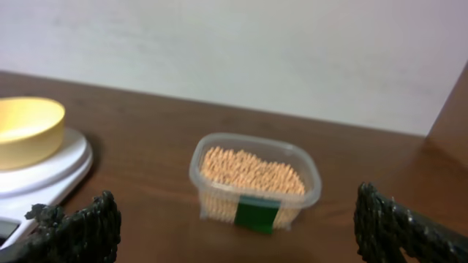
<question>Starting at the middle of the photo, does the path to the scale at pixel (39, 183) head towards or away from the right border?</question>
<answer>away from</answer>
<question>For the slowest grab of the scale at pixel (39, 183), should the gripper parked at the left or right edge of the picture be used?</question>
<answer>right</answer>
